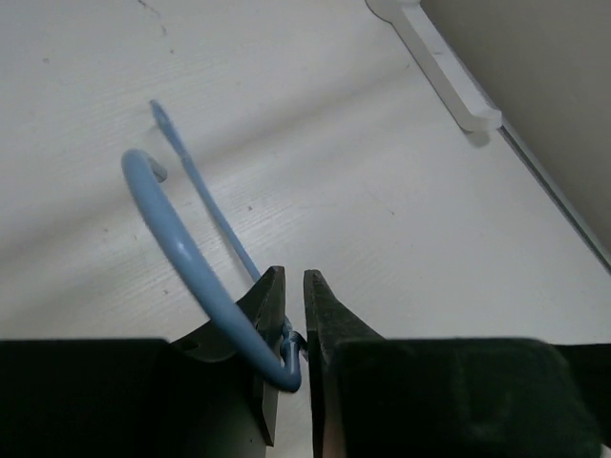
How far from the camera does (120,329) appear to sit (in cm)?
23.8

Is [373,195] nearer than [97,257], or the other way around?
[97,257]

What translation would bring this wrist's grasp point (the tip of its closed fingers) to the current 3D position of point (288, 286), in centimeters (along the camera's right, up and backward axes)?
(-0.9, -2.3, -12.9)

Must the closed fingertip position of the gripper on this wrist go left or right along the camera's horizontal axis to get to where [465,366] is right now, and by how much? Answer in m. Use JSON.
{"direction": "right", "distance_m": 0.019}

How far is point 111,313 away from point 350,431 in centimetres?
24.8

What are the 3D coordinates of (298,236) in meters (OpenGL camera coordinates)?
(-0.008, -0.001, -0.293)

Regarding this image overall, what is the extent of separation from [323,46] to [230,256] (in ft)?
0.753

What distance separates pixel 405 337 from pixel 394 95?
0.231 metres

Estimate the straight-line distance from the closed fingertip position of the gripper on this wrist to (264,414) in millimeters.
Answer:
67

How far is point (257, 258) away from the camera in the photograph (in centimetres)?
27.8

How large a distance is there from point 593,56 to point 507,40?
8.5 centimetres

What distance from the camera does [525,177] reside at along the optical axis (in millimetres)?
388

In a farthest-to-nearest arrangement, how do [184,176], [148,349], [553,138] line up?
[553,138]
[184,176]
[148,349]

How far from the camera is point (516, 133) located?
428mm

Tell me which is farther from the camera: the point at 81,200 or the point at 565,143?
the point at 565,143

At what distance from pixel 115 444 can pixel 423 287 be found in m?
0.305

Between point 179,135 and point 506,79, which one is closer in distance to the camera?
point 179,135

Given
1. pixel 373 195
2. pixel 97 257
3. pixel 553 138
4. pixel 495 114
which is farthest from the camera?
pixel 553 138

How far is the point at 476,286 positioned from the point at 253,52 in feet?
0.950

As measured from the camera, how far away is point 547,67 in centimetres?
38.5

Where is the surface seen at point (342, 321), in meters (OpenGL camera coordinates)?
(0.008, -0.021, -0.090)

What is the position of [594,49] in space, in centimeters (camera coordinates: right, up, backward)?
(27.0, 17.5, -34.9)

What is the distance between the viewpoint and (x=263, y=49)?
1.115 ft

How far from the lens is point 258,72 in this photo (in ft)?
1.082

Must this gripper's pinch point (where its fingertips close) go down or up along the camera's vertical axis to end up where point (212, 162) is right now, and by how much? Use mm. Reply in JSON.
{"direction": "up", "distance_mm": 72}

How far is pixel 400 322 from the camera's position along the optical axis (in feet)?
0.972

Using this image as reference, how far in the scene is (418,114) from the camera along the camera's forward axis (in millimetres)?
370
